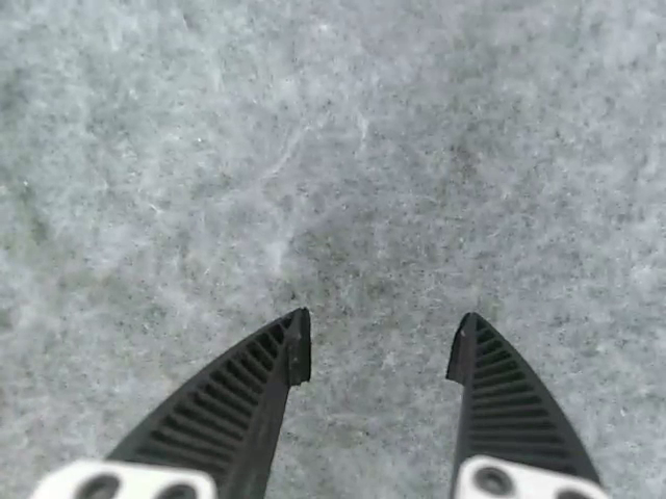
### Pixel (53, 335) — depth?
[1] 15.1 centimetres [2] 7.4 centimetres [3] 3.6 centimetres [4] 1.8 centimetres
1

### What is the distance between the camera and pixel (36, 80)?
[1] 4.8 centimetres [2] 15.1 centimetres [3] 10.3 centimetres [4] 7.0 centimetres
2

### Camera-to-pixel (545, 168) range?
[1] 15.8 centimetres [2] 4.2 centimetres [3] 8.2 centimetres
1

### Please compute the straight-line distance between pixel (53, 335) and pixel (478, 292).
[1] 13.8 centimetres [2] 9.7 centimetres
1

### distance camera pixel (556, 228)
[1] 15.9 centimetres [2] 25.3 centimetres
1

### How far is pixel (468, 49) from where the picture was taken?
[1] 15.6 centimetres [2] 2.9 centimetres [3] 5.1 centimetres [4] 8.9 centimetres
1

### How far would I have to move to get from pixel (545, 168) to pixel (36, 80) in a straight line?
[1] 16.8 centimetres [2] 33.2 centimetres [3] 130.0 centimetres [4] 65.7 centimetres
1

